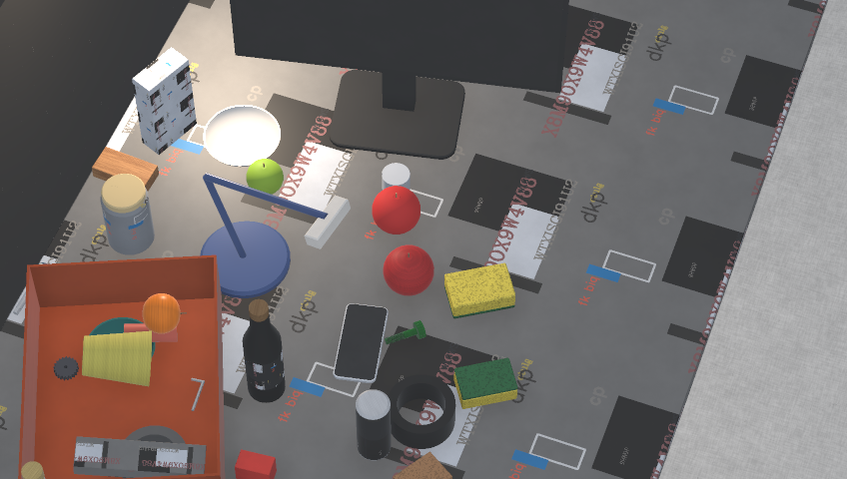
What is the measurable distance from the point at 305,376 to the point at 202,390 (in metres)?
0.165

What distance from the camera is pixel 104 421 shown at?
3.478 meters

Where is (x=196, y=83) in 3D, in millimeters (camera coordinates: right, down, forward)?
(-399, -274, 3875)

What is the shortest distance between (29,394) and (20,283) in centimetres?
74.5

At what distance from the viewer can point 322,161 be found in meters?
3.778

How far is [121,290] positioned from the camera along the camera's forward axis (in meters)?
3.577

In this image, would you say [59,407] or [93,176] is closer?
[59,407]

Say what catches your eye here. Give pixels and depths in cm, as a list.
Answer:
- block (124, 165): 373.9 cm

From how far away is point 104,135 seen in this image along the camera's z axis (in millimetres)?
4332

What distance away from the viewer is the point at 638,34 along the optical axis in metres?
3.944

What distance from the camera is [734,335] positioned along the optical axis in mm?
4677

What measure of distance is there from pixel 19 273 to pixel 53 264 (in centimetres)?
63.4

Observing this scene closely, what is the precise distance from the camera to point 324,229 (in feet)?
11.127

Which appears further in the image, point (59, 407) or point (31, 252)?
point (31, 252)

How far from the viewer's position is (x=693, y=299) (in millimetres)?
3619

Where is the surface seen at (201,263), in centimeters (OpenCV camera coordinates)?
(-35.5, 3.9, 353.0)

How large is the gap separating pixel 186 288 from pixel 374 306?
0.306 m

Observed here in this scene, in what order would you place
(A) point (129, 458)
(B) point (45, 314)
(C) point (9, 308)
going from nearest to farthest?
(A) point (129, 458) → (B) point (45, 314) → (C) point (9, 308)
